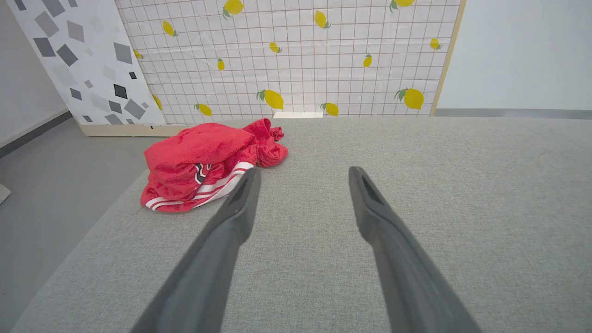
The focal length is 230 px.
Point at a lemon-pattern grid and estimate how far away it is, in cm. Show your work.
Pixel: (243, 59)
Edge pixels: (139, 62), (444, 62)
Size in the image = 444 − 139 = 305 px
Physical size ≈ 122.4 cm
Depth = focal length × physical size ÷ size in the image = 230 × 122.4 ÷ 305 = 92.3 cm
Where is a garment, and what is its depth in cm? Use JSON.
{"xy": [200, 160], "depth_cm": 26.7}
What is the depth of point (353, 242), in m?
0.236
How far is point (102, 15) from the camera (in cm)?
83.4
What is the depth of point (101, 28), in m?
0.865
